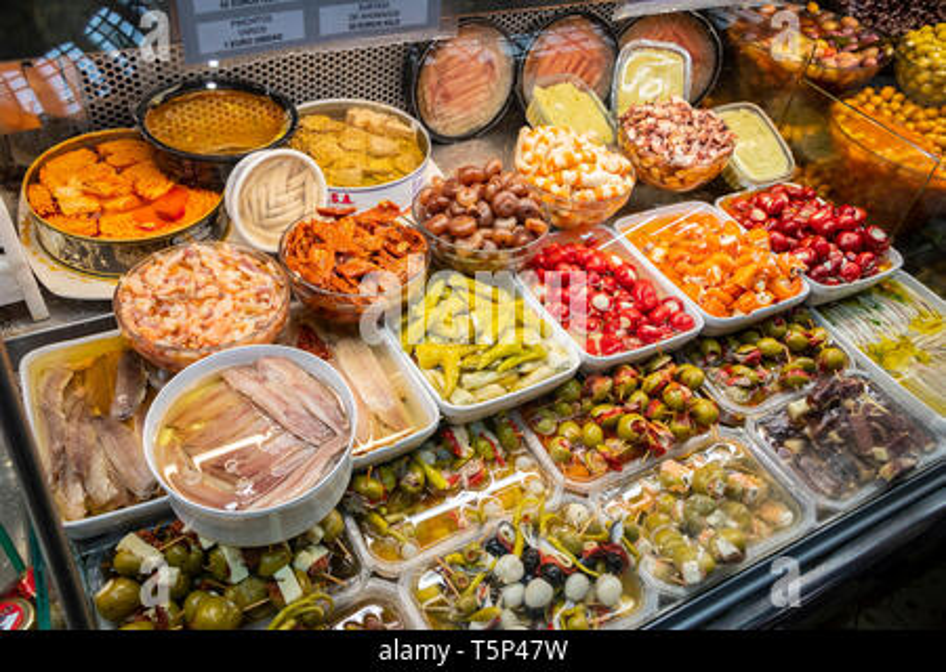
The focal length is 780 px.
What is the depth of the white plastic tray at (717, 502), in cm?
75.7
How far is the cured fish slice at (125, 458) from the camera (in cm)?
64.9
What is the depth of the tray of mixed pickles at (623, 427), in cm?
79.8
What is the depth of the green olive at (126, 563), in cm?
60.3
